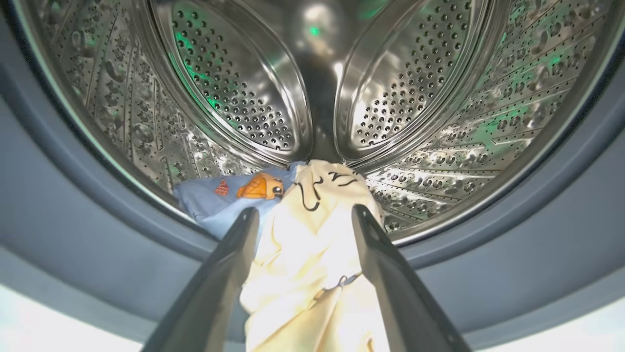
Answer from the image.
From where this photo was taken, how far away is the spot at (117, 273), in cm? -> 12.6 cm
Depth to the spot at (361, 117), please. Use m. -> 0.422 m
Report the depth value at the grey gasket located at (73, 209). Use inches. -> 4.8 in
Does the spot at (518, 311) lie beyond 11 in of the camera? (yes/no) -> no
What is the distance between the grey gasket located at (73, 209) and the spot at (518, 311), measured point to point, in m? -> 0.238 m
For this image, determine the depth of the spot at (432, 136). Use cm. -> 39.0 cm
